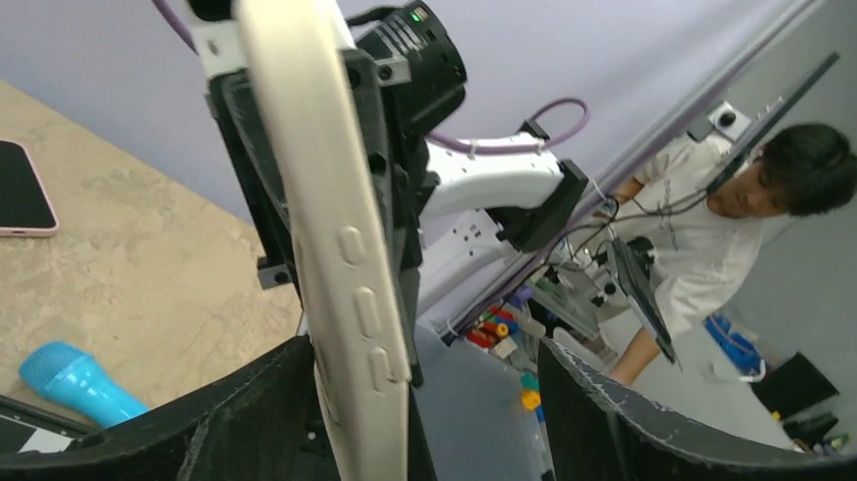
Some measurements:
Counting only the direction the gripper points, the blue toy microphone is ahead of the jaw tips by 12.5 centimeters.
The side of the gripper that the blue toy microphone is on is the left.
